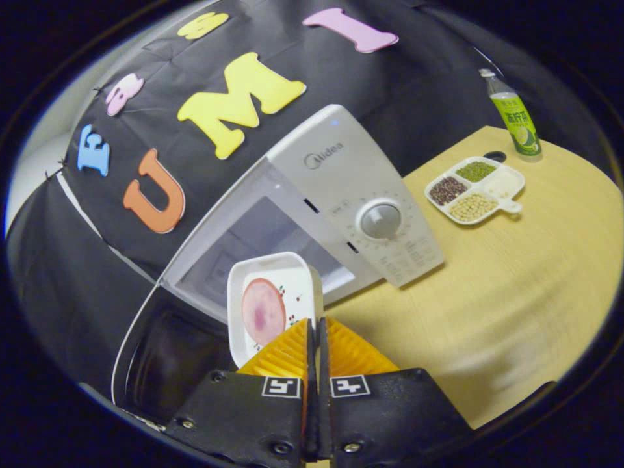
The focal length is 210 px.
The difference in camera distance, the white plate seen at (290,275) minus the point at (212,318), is -13 cm.
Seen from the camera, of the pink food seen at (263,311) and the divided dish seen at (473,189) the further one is the divided dish.
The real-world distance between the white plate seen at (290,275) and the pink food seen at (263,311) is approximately 6 cm.
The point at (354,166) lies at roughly 16 cm from the camera.
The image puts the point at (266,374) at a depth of 7 cm.
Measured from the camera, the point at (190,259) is 27 cm away.
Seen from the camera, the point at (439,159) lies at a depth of 42 cm.
